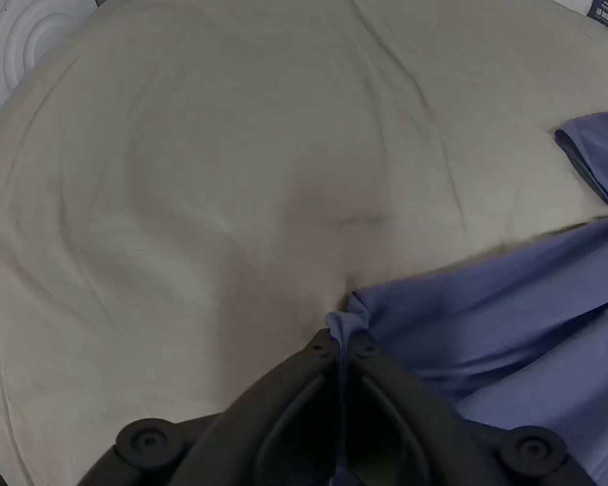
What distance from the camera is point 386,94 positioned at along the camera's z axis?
15.2 cm

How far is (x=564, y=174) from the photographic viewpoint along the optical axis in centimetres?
11.7

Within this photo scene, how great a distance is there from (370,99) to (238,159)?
0.088m

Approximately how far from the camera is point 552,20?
243 millimetres

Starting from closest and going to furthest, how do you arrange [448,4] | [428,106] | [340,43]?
1. [428,106]
2. [340,43]
3. [448,4]

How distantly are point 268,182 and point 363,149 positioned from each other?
2.07 inches

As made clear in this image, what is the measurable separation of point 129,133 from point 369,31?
0.718 ft

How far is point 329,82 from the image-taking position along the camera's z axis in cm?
16.1

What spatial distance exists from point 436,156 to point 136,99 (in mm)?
236

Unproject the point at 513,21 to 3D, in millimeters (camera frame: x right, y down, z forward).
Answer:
(285, -312, 217)

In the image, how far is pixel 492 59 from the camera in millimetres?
168

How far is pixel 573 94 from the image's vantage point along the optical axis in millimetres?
146

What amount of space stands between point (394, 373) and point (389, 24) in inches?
11.12

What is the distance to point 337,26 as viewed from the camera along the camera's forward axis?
7.85 inches

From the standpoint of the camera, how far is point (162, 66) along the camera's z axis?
204mm

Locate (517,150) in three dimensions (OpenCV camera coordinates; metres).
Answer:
(0.129, -0.055, 0.126)

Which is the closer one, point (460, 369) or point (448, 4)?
point (460, 369)

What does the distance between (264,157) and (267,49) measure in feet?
0.409

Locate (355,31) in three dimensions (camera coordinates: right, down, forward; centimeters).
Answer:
(3.9, -18.8, 19.3)

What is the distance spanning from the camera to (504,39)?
0.187m

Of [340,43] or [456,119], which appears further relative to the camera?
[340,43]

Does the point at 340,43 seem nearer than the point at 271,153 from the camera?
No

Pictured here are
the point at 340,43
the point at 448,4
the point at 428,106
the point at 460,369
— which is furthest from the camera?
the point at 448,4
